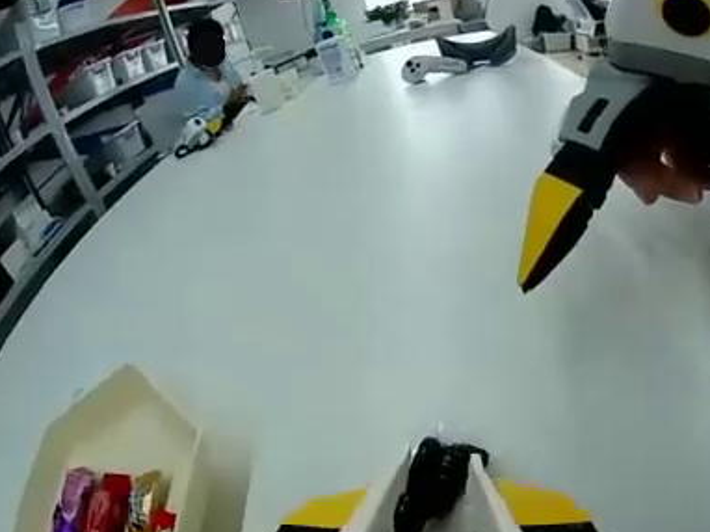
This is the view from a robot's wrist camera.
Between the bare table seen at <294, 261> and the spot at pixel <289, 439>, the one that comes first in depth is the spot at pixel <289, 439>.
Measured in 3D, the distance from the spot at pixel <645, 518> to the bare table seen at <294, 261> is 28.7cm.
Between the spot at pixel <296, 43> and the spot at pixel <560, 186>, the one that comes first in depth is the spot at pixel <560, 186>.
Comparing the spot at pixel <257, 365> with the spot at pixel <645, 518>, the object at greater depth is the spot at pixel <257, 365>.
The spot at pixel <625, 114> appears at a camera distance of 14.1cm.
The distance separating the spot at pixel <296, 43> and the spot at pixel <560, 186> is roughly 495.3cm.
